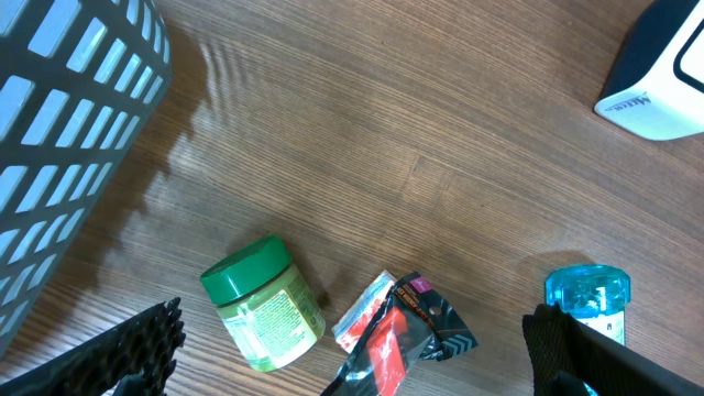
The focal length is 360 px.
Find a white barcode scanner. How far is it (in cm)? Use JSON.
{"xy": [651, 100], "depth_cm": 30.0}
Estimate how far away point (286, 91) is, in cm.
30.2
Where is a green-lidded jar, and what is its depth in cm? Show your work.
Position in the image: (260, 293)
Edge pixels: (226, 328), (304, 283)
Size in the image = √((304 - 226)² + (328 - 283)²) = 90 px
Physical size ≈ 6.3 cm
Depth = focal length · physical size / size in the image = 360 · 6.3 / 90 = 25.2 cm
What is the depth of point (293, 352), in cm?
25.1
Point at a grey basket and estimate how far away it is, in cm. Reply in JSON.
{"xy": [86, 61], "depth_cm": 15.5}
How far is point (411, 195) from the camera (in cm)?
32.6
